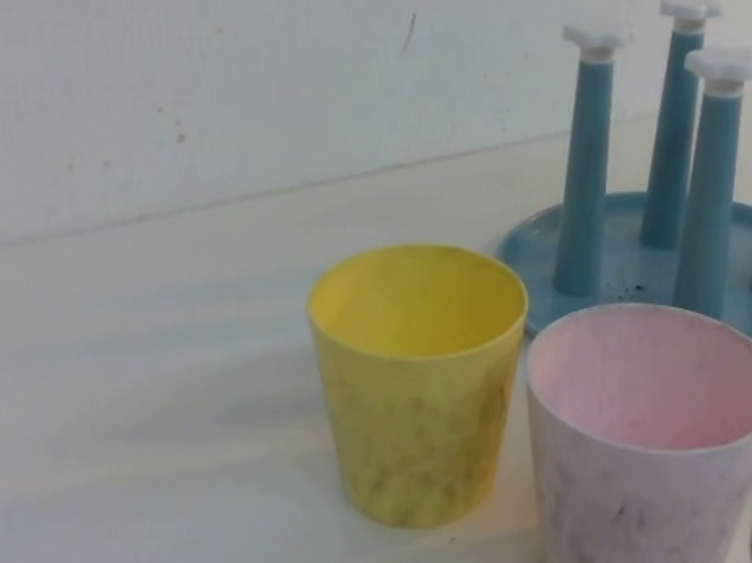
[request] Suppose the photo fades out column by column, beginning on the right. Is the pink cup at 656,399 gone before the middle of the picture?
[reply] Yes
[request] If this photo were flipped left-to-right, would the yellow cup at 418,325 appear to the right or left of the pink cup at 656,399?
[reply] Right
